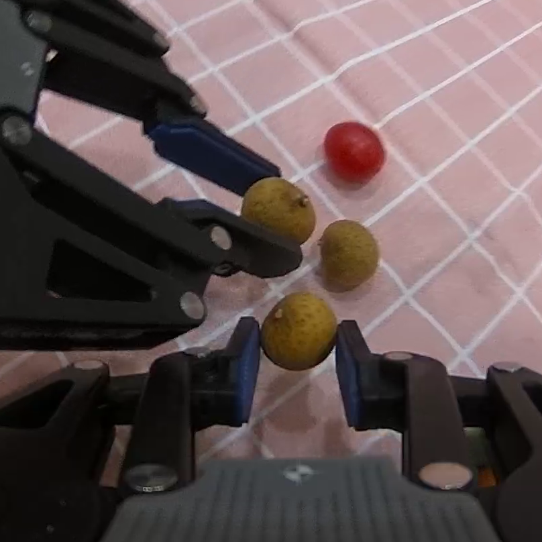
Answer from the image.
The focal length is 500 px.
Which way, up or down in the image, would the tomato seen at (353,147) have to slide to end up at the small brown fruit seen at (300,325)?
Down.

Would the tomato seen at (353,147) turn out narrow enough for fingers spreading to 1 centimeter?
No.

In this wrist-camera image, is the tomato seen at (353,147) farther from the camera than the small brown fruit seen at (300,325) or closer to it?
Farther.

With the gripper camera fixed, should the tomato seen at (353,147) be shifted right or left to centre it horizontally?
Left.

